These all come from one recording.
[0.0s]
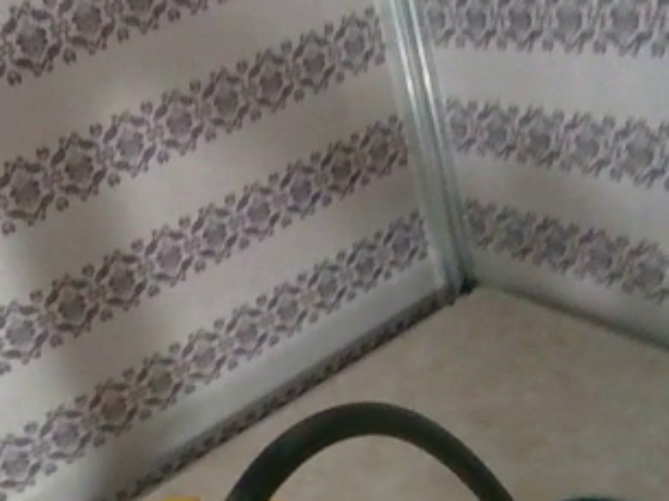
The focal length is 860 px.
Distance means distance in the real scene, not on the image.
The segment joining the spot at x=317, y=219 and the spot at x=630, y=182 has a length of 13.4 in.
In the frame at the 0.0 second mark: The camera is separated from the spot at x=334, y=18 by 38.3 in.
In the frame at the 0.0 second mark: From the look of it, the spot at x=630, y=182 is 35.4 in from the camera.
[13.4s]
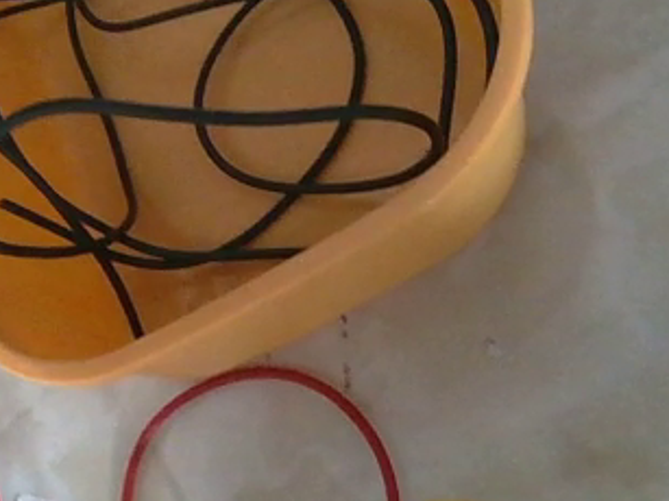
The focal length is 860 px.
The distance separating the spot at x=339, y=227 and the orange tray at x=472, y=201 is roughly 2.3 in.
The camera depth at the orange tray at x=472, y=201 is 7.9 in.
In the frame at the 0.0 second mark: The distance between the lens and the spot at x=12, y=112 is 30.6 in.
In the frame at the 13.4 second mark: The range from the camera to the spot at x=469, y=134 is 7.0 in.
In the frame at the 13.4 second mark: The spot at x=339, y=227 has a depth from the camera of 9.9 in.
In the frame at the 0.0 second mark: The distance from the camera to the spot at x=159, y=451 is 38.4 in.
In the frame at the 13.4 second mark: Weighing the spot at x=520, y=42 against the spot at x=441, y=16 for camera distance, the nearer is the spot at x=520, y=42.
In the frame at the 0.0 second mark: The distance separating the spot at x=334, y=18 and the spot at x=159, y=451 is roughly 21.0 in.
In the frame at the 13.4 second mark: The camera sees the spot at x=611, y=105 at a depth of 9.4 in.
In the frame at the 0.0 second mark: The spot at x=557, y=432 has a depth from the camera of 33.7 in.
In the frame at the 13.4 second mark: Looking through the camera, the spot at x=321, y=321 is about 9.2 in away.
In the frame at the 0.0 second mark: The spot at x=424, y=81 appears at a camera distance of 41.1 in.
